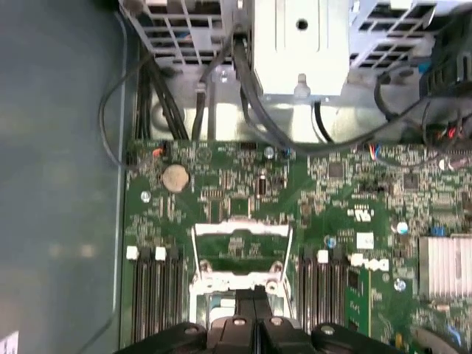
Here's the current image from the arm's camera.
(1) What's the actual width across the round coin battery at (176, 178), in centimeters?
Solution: Probably around 2 centimeters.
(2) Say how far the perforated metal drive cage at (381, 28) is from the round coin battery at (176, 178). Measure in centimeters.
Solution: It comes to 17 centimeters.
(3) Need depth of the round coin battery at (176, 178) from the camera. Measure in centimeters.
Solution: Roughly 22 centimeters.
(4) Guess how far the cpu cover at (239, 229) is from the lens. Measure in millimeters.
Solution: Approximately 217 millimeters.
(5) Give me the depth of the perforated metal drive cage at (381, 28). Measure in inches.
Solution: That's 7 inches.
